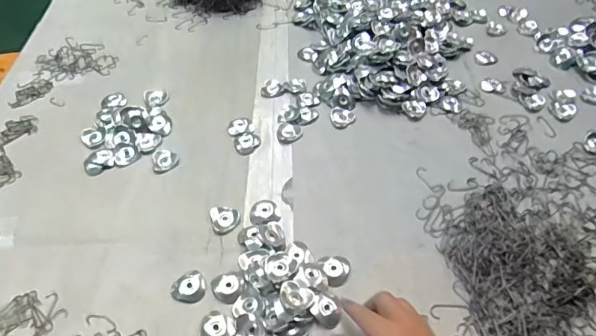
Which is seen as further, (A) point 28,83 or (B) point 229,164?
(A) point 28,83

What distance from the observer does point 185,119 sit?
26.42 inches

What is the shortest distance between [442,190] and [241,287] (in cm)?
27.9

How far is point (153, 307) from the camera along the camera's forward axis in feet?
1.571

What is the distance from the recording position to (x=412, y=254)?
1.706 feet

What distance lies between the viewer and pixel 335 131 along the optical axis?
2.137ft

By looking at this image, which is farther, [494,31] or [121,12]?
[121,12]

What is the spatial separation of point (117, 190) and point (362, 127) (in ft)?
1.131

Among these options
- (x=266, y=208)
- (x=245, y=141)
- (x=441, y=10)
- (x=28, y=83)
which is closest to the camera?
(x=266, y=208)

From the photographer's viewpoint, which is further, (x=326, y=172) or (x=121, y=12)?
(x=121, y=12)

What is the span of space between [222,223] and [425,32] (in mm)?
490

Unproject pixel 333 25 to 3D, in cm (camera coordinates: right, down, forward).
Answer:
(6.3, -25.2, 80.3)

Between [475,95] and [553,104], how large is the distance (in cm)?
11.2

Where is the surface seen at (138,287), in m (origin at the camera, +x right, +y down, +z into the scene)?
(-0.173, 0.130, 0.493)

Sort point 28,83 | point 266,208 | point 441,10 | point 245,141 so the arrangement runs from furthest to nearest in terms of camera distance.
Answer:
point 441,10 > point 28,83 > point 245,141 > point 266,208

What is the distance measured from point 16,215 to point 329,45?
533mm

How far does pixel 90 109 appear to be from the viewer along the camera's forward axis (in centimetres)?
69.1

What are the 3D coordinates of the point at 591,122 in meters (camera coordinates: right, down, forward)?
(0.429, -0.066, 0.661)

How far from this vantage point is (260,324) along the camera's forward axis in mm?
453

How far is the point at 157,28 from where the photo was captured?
2.749ft

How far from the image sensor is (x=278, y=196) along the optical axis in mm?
576

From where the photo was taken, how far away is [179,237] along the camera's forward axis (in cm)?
53.8

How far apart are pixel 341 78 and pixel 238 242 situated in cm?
31.4
